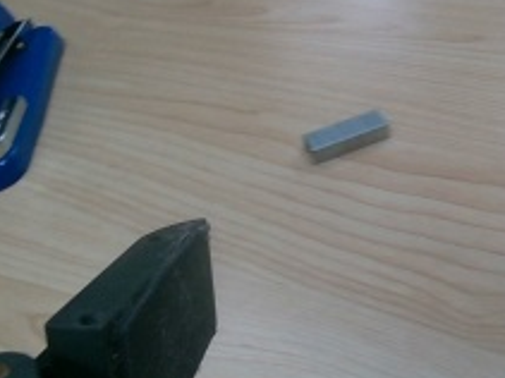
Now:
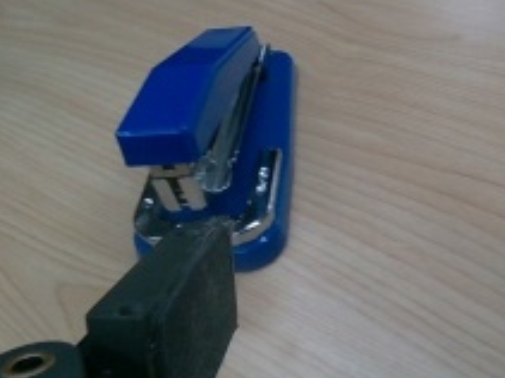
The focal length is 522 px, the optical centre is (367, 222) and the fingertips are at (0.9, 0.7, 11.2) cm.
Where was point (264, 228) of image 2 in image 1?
out of view
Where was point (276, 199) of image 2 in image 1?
[14, 135]
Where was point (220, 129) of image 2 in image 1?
out of view
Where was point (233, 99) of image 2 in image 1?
out of view
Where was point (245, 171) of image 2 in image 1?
out of view
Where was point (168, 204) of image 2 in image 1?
out of view
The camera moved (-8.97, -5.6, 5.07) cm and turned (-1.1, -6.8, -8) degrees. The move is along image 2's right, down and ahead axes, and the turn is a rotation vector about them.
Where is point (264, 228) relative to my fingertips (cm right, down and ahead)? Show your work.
In image 1: out of view, so can't triangulate
Depth by eye ≈ 19.2 cm
Right of the camera = (x - centre x) · depth / focal length = (264 - 367) · 19.2 / 522 = -3.8 cm
Down from the camera = (y - centre y) · depth / focal length = (228 - 222) · 19.2 / 522 = 0.2 cm
From the fingertips = (right, down, depth) - fingertips = (-3.8, 0.2, 19.2) - (0.9, 0.7, 11.2) = (-4.7, -0.5, 8.0) cm
Would the fingertips close on that exact spot? no
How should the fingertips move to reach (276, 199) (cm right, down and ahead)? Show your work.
In image 1: (14, 135)
Lens distortion: small
Corrected for the turn = (14, 135) rotated by (1.1, 6.8, 8) degrees = (111, 90)
Disparity in x = 111 - 276 = -165 px
Pixels from centre = 111 - 367 = -256 px
Depth = (focal length · move right - pixels from centre · move ahead) / disparity = (522 · (-8.97) - (-256) · 5.07) / (-165) = (-4682.34 - (-1297.92)) / (-165) = -3384.42 / (-165) = 20.5 cm
Right of the camera = (x - centre x) · depth / focal length = (276 - 367) · 20.5 / 522 = -3.6 cm
Down from the camera = (y - centre y) · depth / focal length = (199 - 222) · 20.5 / 522 = -0.9 cm
From the fingertips = (right, down, depth) - fingertips = (-3.6, -0.9, 20.5) - (0.9, 0.7, 11.2) = (-4.5, -1.6, 9.3) cm
Would the fingertips close on that exact spot? no
